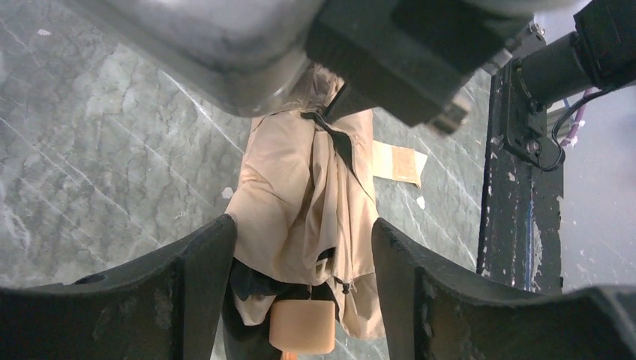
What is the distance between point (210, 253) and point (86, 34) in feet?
0.540

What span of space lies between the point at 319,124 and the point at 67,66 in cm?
14.2

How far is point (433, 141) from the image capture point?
0.972ft

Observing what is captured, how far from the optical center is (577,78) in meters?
0.323

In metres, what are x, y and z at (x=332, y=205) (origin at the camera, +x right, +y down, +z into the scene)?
(0.007, 0.011, 0.156)

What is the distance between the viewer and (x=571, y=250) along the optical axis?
35.5cm

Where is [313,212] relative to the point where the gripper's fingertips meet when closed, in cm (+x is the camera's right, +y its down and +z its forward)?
(0.4, -0.3, 0.8)

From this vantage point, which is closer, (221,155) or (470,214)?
(221,155)

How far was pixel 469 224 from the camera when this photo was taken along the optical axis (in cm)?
29.3

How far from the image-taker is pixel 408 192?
0.268 meters

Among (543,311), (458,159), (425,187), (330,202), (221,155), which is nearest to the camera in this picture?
(543,311)

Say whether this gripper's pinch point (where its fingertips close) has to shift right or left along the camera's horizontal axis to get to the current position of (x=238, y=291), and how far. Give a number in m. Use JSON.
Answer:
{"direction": "left", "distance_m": 0.031}

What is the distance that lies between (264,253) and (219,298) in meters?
0.032

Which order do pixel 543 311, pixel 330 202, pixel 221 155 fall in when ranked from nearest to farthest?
pixel 543 311 < pixel 330 202 < pixel 221 155

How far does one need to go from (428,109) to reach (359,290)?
12.0cm

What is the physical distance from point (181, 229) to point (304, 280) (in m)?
0.081

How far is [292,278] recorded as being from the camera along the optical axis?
0.498 ft

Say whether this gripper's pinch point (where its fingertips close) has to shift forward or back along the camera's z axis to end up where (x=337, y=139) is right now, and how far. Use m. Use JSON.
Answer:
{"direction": "forward", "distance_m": 0.027}

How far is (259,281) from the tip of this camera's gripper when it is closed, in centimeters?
3.7

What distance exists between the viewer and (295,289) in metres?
0.163

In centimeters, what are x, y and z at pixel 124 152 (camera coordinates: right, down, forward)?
(-10.7, -1.6, 17.9)

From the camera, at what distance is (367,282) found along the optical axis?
0.177 m

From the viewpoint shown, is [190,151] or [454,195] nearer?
[190,151]

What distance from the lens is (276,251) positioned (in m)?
0.150

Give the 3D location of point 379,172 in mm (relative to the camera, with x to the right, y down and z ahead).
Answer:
(50, -7, 257)

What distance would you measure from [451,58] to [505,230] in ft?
0.948

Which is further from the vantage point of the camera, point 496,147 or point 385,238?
point 496,147
